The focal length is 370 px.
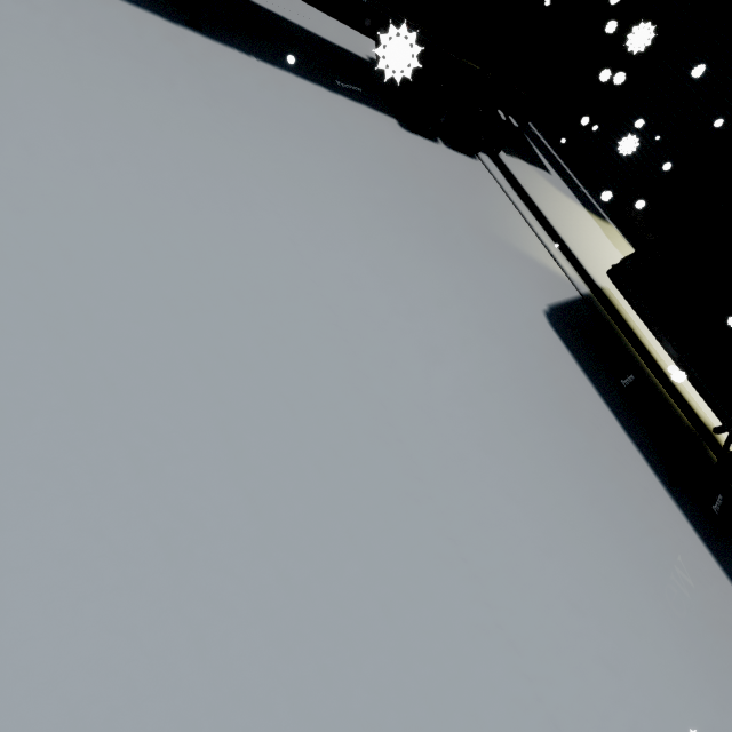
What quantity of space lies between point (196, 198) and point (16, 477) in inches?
125

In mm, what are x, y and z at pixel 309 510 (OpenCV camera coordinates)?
(-480, 1228, 3105)

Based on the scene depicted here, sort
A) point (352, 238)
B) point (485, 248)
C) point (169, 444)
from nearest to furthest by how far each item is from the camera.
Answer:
point (169, 444) < point (352, 238) < point (485, 248)

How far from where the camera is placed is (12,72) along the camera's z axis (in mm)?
3752

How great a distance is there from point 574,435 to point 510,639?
3092 millimetres

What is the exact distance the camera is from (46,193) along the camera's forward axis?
10.9 feet

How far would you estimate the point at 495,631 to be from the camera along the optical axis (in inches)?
134

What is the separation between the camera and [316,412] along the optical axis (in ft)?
11.8

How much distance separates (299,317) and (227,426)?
1462mm

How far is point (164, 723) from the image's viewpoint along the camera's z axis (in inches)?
84.1

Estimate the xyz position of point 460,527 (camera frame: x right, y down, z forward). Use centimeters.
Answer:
(96, 165, 374)

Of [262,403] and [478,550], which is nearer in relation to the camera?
[262,403]

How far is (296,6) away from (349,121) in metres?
3.93

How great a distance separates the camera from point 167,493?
2689 millimetres

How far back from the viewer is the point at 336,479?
3348mm

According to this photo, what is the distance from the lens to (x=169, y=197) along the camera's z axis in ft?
13.0

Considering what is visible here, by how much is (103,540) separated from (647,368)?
9.41m

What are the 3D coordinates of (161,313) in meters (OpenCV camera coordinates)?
(-1.84, -0.47, 3.30)

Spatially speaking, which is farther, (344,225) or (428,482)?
(344,225)

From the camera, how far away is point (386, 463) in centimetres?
368

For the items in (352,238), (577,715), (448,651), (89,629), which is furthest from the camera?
(352,238)

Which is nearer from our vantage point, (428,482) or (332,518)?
(332,518)

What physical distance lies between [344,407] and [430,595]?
1866 millimetres
